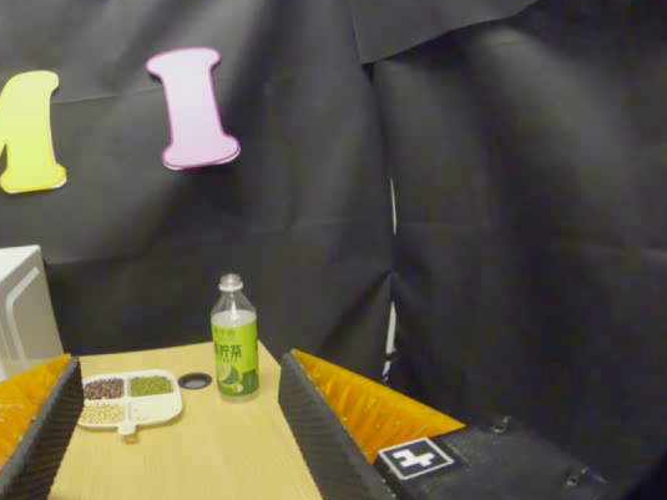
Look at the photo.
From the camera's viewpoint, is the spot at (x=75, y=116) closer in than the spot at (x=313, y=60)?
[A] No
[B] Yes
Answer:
B
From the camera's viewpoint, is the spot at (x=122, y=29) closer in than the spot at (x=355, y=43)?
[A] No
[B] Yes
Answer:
B
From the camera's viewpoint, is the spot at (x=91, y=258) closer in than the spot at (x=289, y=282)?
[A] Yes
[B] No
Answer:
A
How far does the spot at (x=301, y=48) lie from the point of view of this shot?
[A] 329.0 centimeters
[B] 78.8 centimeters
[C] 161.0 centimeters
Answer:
B
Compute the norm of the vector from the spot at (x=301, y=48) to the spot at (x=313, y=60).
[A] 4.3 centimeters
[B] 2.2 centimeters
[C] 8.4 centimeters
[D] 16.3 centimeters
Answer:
A
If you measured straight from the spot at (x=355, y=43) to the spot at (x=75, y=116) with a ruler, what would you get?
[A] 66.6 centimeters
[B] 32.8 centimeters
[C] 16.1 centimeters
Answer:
A
